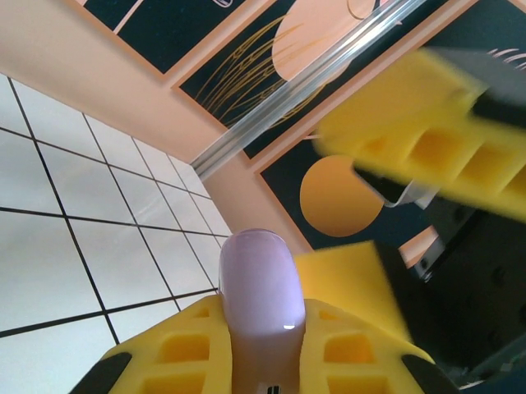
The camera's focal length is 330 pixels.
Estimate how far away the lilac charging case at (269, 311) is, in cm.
7.7
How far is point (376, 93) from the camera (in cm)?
9.0
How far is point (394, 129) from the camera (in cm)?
7.9
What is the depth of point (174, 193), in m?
0.56
